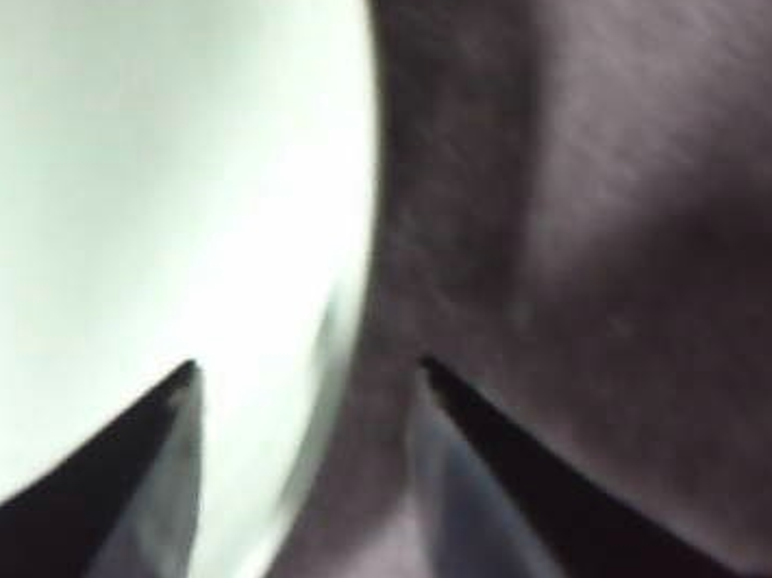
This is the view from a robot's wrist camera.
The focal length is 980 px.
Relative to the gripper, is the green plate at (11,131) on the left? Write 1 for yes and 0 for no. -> 1
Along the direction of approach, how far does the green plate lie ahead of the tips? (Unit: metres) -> 0.076 m
